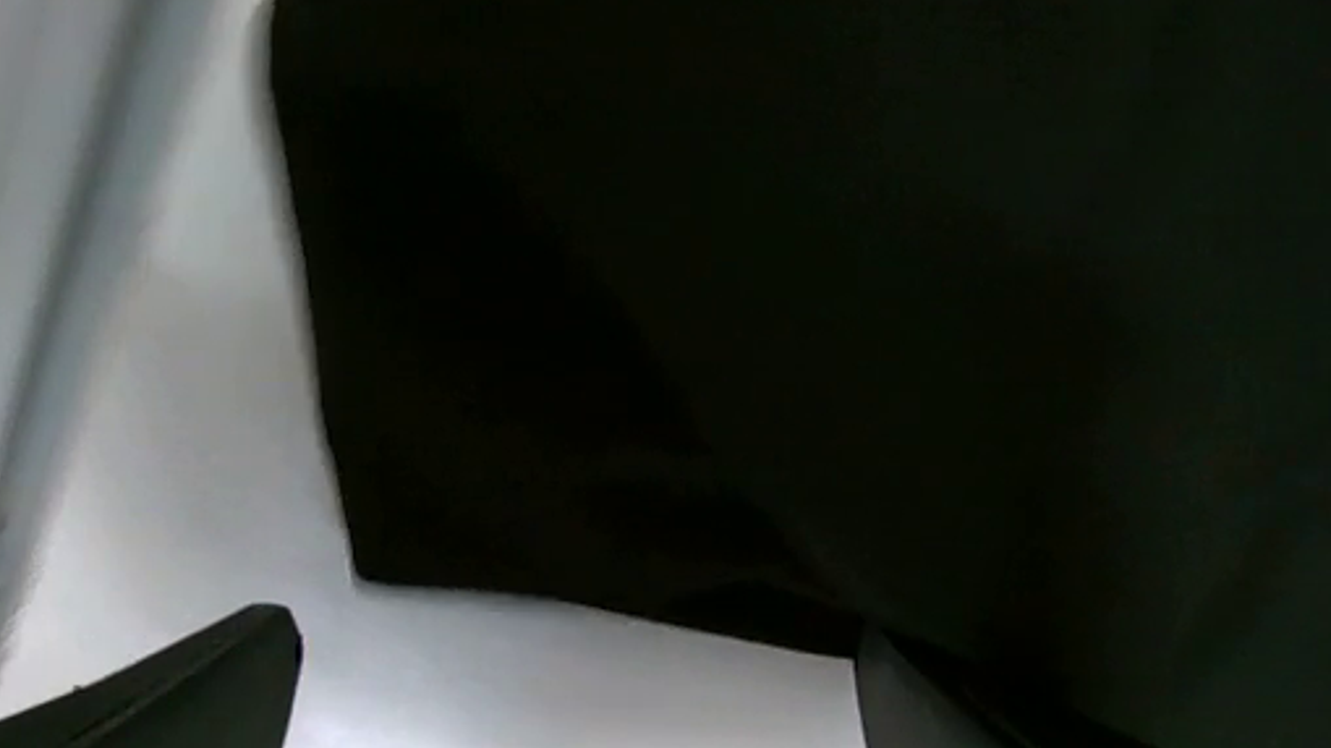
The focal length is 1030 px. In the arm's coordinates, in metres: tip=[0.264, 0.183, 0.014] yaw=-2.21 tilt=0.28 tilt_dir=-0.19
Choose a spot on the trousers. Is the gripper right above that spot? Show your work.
Trousers: at (887, 221)
Going straight down, the gripper lands at: (575, 612)
Offset right in the picture ≈ 0.036 m
Offset up in the picture ≈ 0.062 m
Picture right, in the arm's axes = (cos(yaw), sin(yaw)) = (cos(-2.21), sin(-2.21)) = (-0.597, -0.803)
Picture up, in the arm's axes = (-sin(yaw), cos(yaw)) = (0.803, -0.597)
Move = offset right × picture right + offset up × picture up = 0.036 × (-0.597, -0.803) + 0.062 × (0.803, -0.597) = (0.028, -0.066) m
Goal = tip + move = (0.264, 0.183) + (0.028, -0.066) = (0.292, 0.117) m
Distance to move = √(0.028² + (-0.066)²) = 0.072 m
Lined up (within 0.02 m)? 0.072 ≥ 0.02, so no
